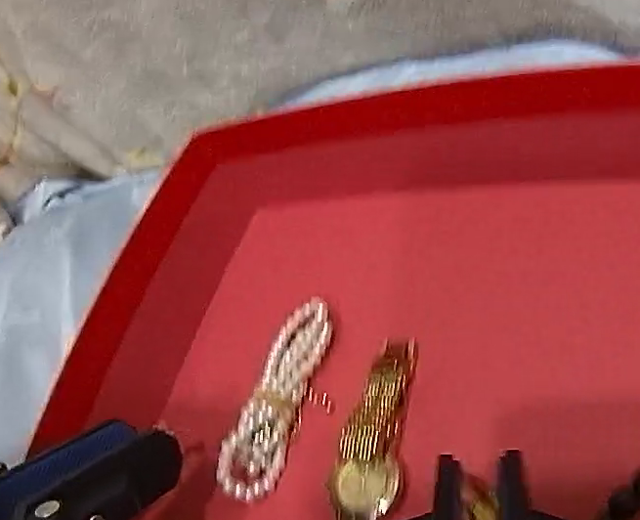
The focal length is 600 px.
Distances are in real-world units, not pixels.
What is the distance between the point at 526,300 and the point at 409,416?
0.162 feet

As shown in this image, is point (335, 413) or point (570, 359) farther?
point (335, 413)

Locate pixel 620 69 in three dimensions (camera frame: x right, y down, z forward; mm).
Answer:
(81, -56, 150)

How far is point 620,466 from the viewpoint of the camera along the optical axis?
0.130 metres

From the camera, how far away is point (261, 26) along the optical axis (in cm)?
29.9

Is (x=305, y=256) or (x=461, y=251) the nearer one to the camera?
(x=461, y=251)

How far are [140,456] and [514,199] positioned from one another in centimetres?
14.4

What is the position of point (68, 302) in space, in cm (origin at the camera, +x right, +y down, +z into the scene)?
(-14.6, 2.0, 32.7)

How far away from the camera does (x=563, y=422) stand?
0.145 metres

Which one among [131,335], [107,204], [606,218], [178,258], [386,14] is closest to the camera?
[606,218]

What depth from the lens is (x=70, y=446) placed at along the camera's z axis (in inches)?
6.51

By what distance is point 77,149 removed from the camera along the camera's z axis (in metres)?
0.446

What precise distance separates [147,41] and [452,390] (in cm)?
27.2

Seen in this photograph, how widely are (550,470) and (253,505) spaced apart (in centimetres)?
9.4

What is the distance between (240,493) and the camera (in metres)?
0.177

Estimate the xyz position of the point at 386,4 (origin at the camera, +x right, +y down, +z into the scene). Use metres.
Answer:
(0.025, -0.118, 0.262)

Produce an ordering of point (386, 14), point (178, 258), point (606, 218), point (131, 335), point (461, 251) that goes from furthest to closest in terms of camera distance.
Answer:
point (386, 14) → point (178, 258) → point (131, 335) → point (461, 251) → point (606, 218)

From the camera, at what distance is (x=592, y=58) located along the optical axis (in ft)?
0.758

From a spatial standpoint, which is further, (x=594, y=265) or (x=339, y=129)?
(x=339, y=129)

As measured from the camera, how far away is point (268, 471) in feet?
0.596

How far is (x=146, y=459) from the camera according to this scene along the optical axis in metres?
0.154

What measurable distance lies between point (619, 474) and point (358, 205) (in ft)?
0.476

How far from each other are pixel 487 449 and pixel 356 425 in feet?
0.131
